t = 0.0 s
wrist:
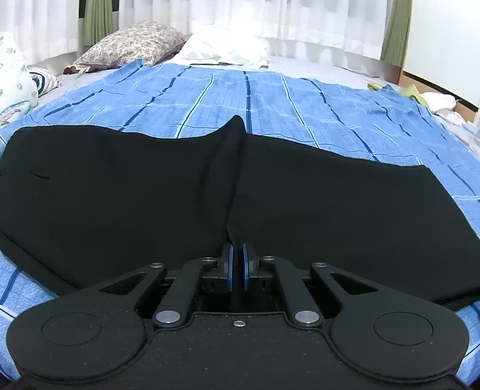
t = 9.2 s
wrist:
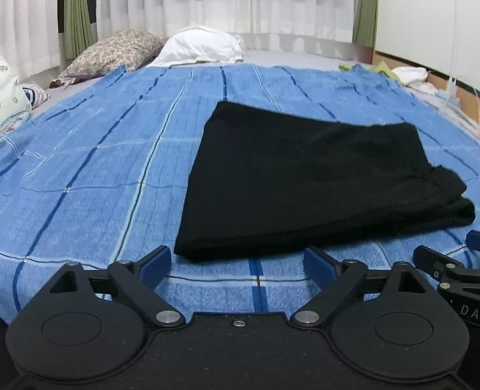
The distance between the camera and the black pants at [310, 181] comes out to 238 millimetres.
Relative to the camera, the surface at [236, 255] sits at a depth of 172 millimetres.
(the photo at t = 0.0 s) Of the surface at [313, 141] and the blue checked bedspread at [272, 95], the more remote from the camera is the blue checked bedspread at [272, 95].
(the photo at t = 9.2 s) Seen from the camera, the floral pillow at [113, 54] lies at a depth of 942 millimetres.
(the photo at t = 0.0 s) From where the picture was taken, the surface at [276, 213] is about 211 millimetres away.
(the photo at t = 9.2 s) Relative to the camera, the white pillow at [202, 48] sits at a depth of 1032 millimetres.
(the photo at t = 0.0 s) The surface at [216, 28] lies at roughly 1001 millimetres from the camera.
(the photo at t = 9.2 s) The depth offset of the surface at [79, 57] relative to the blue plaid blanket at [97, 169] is 638 millimetres.
